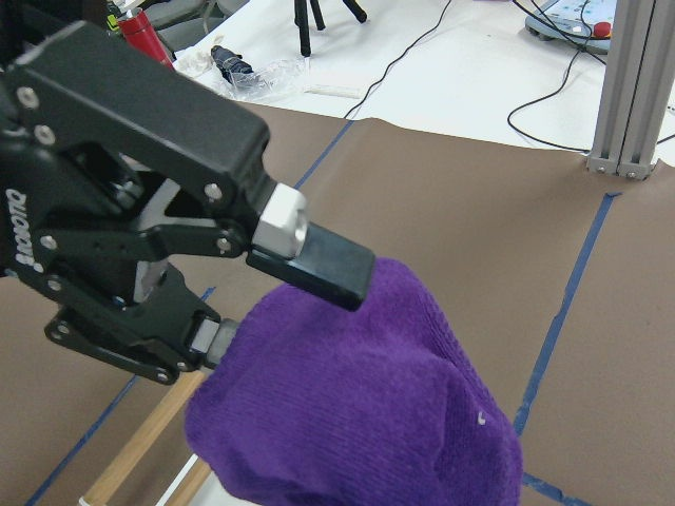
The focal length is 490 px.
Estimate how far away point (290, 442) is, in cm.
17.0
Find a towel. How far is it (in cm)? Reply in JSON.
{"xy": [329, 406], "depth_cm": 17.1}
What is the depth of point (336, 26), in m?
1.264
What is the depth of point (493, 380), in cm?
46.9
